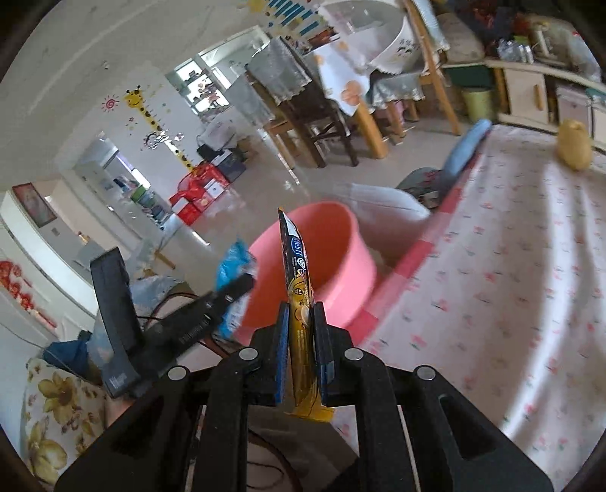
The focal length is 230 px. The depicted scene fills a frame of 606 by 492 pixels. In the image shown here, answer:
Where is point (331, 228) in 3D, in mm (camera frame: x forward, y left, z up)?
(355, -40, 34)

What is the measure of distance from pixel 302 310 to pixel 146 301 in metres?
0.812

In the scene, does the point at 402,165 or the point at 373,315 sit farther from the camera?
the point at 402,165

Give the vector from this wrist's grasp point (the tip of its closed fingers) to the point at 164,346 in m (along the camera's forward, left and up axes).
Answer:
(0.008, 0.104, -0.034)

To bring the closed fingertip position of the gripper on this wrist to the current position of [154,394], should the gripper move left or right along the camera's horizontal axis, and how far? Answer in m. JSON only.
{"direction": "left", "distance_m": 0.046}

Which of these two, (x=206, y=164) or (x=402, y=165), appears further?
(x=206, y=164)

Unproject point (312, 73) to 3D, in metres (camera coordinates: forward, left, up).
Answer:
(0.954, -0.038, 0.916)

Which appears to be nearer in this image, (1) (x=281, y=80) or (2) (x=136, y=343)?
(2) (x=136, y=343)

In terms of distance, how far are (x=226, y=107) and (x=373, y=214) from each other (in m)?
3.557

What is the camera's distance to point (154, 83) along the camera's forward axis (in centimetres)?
201.9

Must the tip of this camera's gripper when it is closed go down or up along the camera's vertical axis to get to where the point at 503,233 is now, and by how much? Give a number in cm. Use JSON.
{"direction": "up", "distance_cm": 5.7}

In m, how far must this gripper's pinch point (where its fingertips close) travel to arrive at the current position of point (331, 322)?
0.108

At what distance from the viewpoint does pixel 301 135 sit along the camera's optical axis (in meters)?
1.472

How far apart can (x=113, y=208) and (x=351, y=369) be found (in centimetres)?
391.0

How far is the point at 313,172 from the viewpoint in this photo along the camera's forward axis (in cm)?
168.8

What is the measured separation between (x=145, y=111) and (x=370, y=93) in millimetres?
2826

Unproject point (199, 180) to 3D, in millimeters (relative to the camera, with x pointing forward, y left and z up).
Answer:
(2606, 1313, 879)

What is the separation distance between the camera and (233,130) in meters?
2.740

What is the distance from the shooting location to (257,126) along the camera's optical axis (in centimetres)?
158.3

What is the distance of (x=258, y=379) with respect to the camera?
0.068 m

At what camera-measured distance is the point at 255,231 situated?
5.255 feet

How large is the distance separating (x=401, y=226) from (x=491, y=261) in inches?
5.95

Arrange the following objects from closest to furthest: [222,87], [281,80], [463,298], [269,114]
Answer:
1. [463,298]
2. [281,80]
3. [269,114]
4. [222,87]

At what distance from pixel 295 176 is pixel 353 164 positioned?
576mm

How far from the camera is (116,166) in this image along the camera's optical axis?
2.956 meters

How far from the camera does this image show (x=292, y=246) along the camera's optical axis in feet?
0.451

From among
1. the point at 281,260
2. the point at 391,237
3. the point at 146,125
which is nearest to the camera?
the point at 391,237
